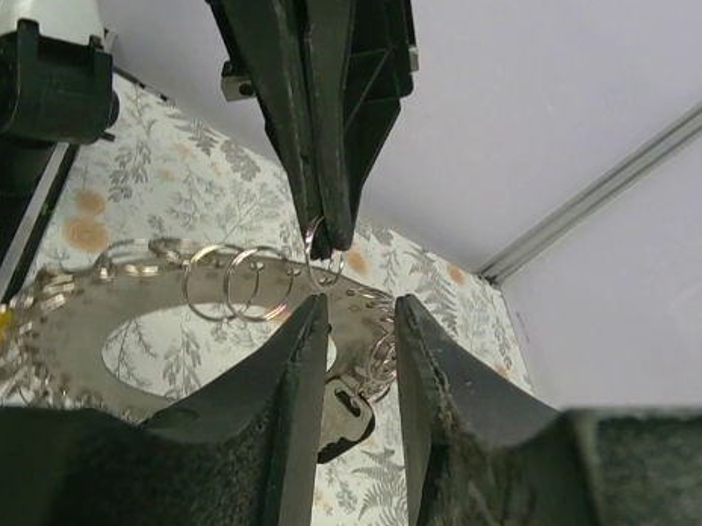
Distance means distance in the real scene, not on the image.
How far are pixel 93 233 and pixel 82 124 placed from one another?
132 mm

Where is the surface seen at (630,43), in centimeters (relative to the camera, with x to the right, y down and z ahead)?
(37.6, -29.6, 77.0)

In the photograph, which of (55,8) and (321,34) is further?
(55,8)

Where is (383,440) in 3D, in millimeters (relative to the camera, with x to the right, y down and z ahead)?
(34, 182, 618)

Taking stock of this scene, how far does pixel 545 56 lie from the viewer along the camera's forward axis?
0.78m

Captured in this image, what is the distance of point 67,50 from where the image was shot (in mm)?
408

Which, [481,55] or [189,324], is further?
[481,55]

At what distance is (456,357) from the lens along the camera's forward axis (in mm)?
102

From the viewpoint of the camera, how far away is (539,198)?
968 mm

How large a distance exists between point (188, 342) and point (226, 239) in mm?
146

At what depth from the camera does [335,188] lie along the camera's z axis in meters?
0.18

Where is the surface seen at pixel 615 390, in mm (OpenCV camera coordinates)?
(368, 178, 823)

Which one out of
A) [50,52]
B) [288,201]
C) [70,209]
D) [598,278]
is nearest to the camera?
[50,52]

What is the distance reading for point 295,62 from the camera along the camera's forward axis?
0.18 meters

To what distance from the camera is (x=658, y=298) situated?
821 millimetres

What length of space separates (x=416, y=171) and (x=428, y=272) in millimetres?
157

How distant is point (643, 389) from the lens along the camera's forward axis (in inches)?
31.12

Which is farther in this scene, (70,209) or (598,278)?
(598,278)

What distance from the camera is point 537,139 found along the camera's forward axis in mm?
877

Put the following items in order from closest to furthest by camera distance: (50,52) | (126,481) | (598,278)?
(126,481), (50,52), (598,278)

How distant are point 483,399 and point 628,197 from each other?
0.95m

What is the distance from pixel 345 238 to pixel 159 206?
0.46m

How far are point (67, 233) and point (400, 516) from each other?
1.307 ft
